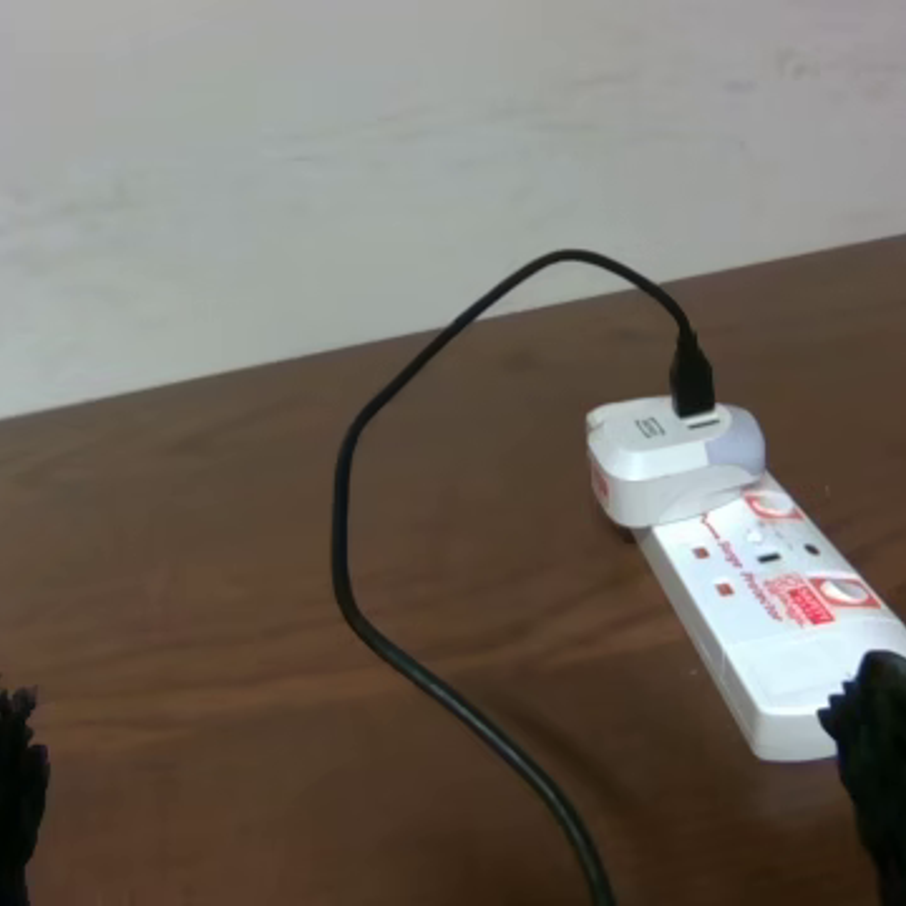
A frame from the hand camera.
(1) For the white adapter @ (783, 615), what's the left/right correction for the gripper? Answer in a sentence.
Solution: The lateral move that lines the hand up with the white adapter @ (783, 615) is 12.9 centimetres to the right.
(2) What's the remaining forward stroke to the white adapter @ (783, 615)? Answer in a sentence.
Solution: Counting only the direction the gripper points, the white adapter @ (783, 615) is ahead of the jaw tips by 16.3 centimetres.
